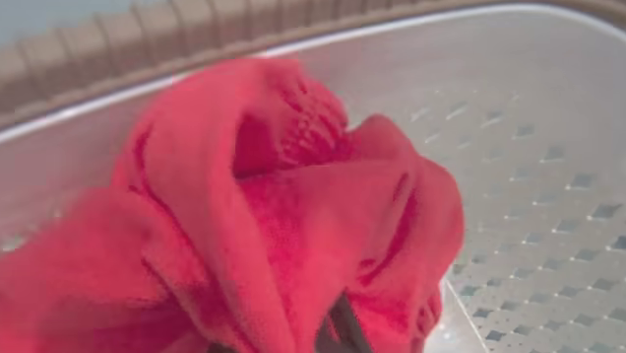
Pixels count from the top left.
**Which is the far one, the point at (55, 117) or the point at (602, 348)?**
point at (602, 348)

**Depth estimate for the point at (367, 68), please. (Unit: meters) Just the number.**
0.14

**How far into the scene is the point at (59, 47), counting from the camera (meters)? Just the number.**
0.10

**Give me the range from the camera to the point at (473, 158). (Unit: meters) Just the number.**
0.18

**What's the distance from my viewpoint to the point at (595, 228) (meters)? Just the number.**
0.16

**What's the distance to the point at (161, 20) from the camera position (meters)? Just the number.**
0.11

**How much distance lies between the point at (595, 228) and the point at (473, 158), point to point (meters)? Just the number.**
0.05

